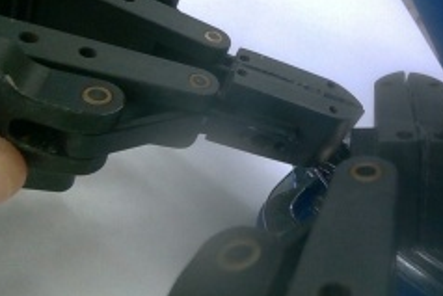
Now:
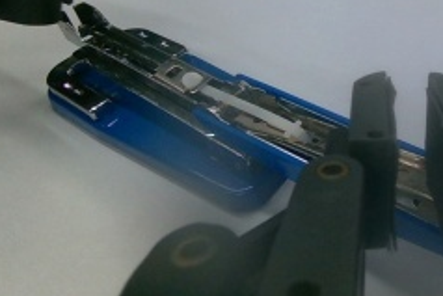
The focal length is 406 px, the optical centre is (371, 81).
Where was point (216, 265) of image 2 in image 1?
on the gripper
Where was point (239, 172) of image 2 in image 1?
out of view
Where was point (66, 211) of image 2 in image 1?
out of view
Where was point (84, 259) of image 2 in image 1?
out of view
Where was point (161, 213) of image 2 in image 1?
out of view
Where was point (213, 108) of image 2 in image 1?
out of view
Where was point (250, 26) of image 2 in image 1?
out of view
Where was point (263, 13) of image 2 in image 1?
out of view
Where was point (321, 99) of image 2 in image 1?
out of view
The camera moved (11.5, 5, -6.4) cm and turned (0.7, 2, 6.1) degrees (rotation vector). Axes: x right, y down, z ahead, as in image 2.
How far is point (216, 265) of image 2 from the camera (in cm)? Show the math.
Same point in image 1: it moves with the camera, so can't triangulate
Depth by eye ≈ 5.0 cm
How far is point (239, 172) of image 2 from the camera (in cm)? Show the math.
Same point in image 1: out of view, so can't triangulate
Depth by eye ≈ 15.1 cm
